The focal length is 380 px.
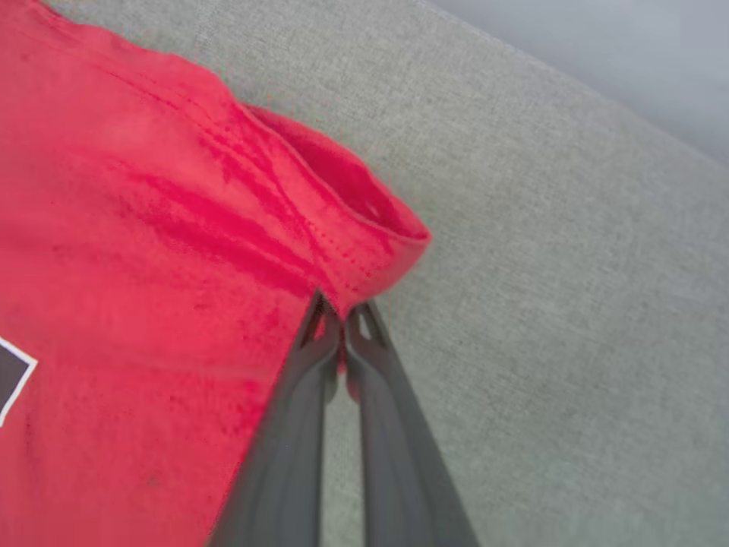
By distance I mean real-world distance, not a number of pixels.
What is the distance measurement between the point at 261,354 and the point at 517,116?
0.522ft

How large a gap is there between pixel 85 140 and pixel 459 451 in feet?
0.676

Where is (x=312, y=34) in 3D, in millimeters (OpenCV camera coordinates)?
(-24, -111, 168)

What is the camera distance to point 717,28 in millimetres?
268

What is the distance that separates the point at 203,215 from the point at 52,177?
2.62 inches

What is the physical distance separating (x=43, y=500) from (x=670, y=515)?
0.905 feet

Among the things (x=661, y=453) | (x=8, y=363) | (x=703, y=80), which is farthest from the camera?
(x=703, y=80)

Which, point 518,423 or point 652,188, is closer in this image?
point 518,423

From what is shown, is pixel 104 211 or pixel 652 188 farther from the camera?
pixel 652 188

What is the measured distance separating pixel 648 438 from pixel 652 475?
0.018 m

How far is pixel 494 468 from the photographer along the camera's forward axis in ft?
0.535

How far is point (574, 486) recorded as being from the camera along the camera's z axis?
16.8 cm

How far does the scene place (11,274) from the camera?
139 mm

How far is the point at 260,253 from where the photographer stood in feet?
0.488

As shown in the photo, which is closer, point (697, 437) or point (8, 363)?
point (8, 363)

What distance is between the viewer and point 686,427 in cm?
17.8

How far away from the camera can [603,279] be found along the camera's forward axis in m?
0.176

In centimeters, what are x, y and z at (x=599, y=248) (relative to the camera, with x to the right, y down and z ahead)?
(10.8, -1.2, 17.7)

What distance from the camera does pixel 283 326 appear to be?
0.147 metres

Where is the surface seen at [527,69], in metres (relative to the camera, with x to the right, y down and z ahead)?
(0.079, -0.100, 0.183)

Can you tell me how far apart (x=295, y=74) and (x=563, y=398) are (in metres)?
0.188

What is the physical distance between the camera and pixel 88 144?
0.144 meters

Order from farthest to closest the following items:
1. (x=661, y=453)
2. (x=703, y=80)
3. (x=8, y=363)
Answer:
(x=703, y=80) > (x=661, y=453) > (x=8, y=363)
